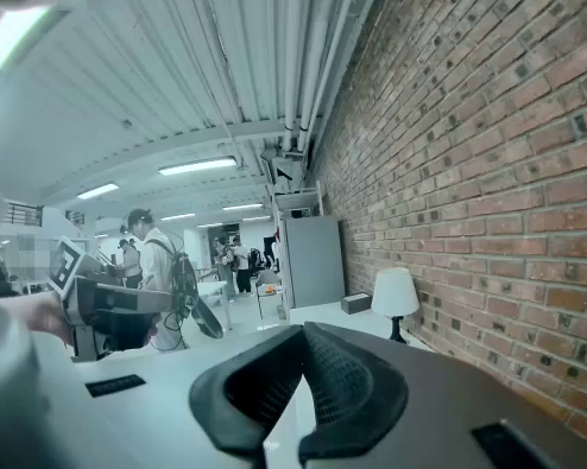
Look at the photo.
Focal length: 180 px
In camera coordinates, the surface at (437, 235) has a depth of 564 millimetres.
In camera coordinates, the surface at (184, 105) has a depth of 1641 millimetres.
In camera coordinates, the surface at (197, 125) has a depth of 2020 millimetres.
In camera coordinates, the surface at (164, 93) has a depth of 1399 millimetres.
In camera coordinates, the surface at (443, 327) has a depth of 526 millimetres.
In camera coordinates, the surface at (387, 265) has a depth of 960 millimetres.
